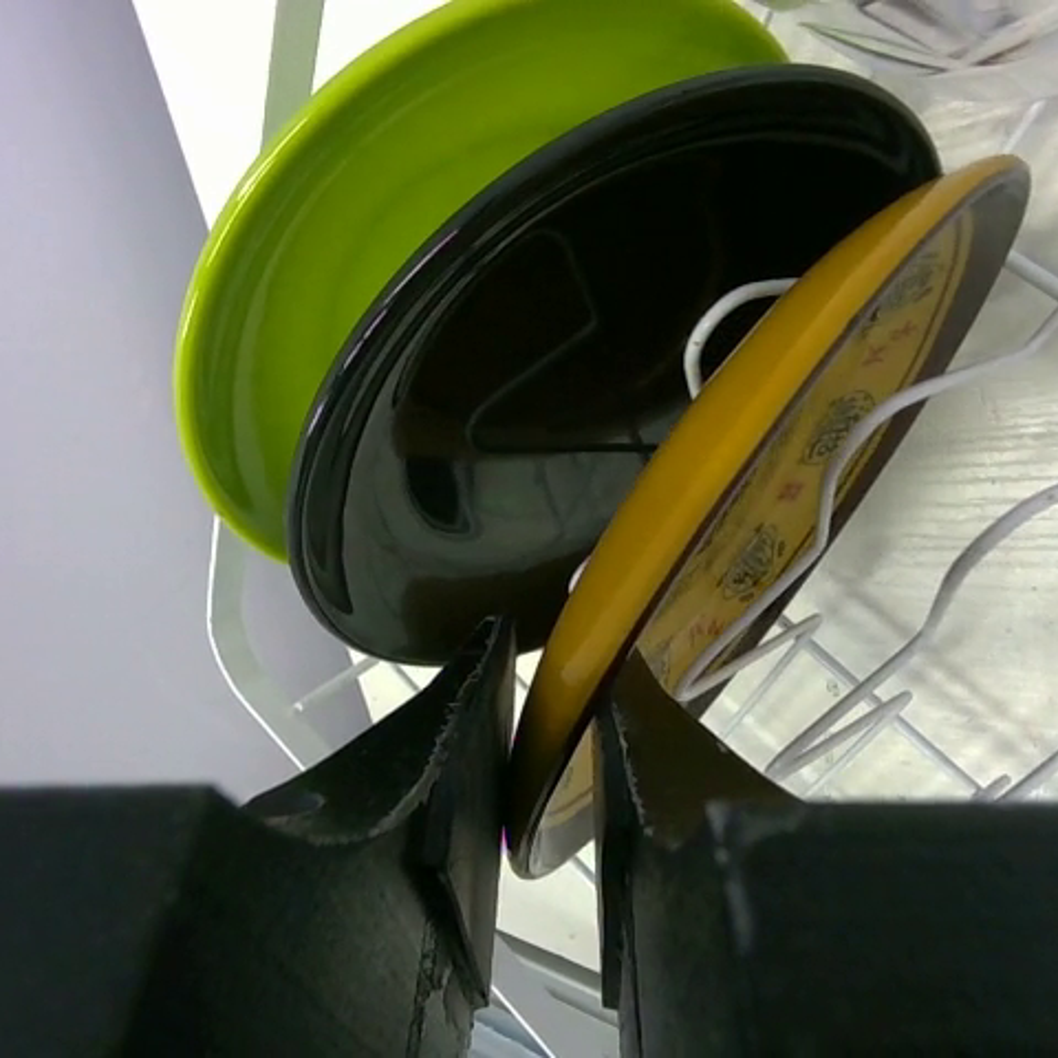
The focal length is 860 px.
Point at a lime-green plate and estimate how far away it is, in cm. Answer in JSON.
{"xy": [457, 98], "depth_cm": 13.8}
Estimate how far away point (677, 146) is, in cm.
12.0
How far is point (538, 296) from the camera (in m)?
0.135
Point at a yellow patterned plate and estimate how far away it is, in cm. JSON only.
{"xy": [686, 508], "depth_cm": 10.1}
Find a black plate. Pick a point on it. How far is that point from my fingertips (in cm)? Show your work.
Where the fingertips would meet: pixel (548, 678), depth: about 14.8 cm
Black plate: pixel (497, 406), depth: about 15.4 cm
Forward = object depth - fingertip depth = 15.4 - 14.8 = 0.6 cm
Right of the fingertips: about -1.0 cm
Down from the fingertips: about -4.8 cm
Total distance = sqrt(forward^2 + right^2 + down^2) = sqrt(0.6^2 + (-1.0)^2 + (-4.8)^2) = 4.9 cm
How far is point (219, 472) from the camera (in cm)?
16.2
